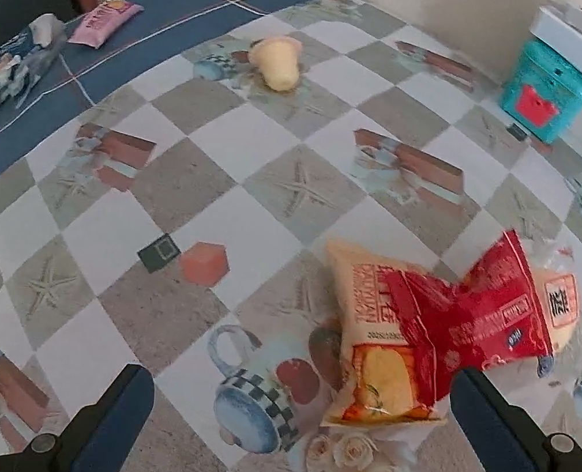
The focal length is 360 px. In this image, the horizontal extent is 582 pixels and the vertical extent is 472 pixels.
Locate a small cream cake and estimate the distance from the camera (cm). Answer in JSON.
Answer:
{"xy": [277, 59], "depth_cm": 27.1}

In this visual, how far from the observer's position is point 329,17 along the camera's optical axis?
36.9 centimetres

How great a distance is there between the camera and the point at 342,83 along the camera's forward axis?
0.303 meters

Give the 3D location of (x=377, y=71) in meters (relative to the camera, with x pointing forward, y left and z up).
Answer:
(0.316, -0.084, 0.164)

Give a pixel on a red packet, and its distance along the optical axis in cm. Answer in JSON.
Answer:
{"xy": [469, 321], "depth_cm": 14.1}

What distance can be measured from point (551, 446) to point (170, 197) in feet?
0.805

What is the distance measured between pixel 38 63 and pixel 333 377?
44.8 cm

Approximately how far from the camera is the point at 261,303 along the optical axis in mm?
203

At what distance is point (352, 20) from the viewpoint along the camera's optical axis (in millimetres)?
369

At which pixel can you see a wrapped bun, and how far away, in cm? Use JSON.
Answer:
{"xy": [558, 304], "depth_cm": 16.0}

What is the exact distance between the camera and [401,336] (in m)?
0.164

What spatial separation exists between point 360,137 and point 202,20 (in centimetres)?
26.5

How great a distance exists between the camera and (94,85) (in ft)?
1.002

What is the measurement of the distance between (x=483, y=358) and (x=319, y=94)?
0.806 ft

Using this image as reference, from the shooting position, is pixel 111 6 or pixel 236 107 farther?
pixel 111 6

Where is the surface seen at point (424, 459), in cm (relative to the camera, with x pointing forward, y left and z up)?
(16.0, -7.5, -12.4)

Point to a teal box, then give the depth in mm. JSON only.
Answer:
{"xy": [547, 99], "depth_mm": 253}

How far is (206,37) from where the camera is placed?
0.343 m

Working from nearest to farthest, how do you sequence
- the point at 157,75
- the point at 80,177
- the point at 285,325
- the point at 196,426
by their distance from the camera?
1. the point at 196,426
2. the point at 285,325
3. the point at 80,177
4. the point at 157,75

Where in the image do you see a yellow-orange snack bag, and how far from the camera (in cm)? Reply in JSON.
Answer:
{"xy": [374, 361], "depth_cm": 15.6}

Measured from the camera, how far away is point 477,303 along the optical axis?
0.143 metres
